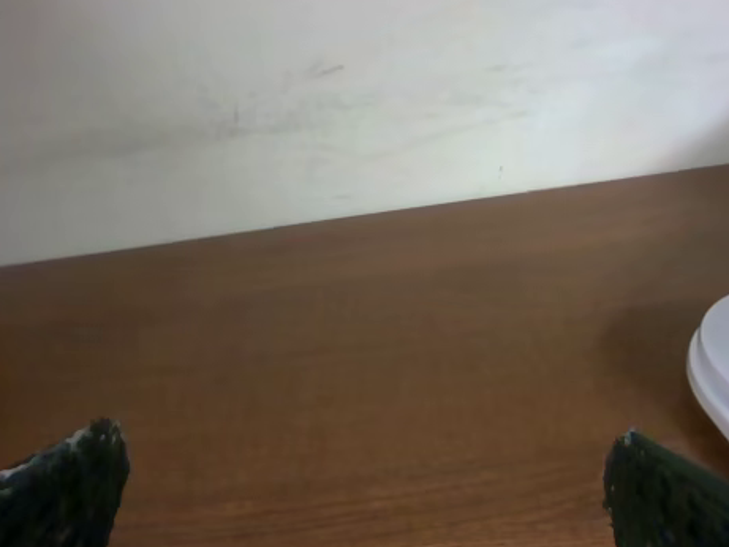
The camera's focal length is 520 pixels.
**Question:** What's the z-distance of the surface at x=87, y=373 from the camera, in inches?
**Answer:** Approx. 16.9 in

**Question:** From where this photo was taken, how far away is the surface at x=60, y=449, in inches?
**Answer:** Approx. 3.1 in

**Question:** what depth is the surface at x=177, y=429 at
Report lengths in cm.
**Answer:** Approx. 35.5 cm

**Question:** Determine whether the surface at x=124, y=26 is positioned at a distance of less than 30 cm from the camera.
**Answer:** No

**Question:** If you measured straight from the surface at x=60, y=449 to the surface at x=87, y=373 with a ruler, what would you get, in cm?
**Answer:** Approx. 40.1 cm

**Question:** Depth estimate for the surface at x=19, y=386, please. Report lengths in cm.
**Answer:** Approx. 43.0 cm

